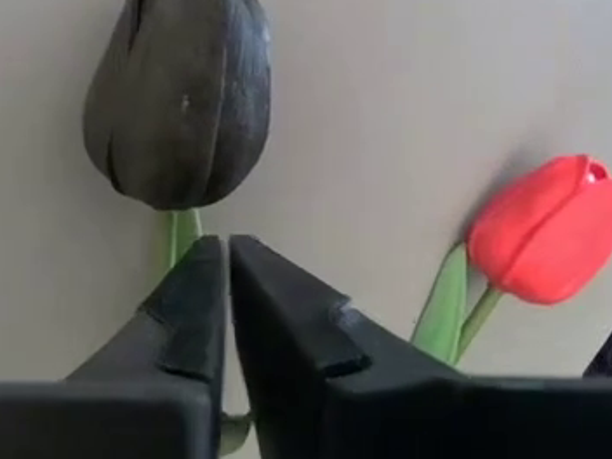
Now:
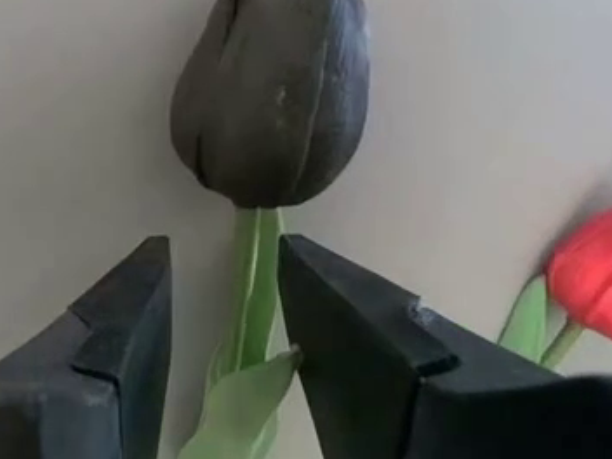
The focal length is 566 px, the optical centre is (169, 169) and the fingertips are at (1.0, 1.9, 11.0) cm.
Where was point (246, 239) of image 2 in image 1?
[166, 239]
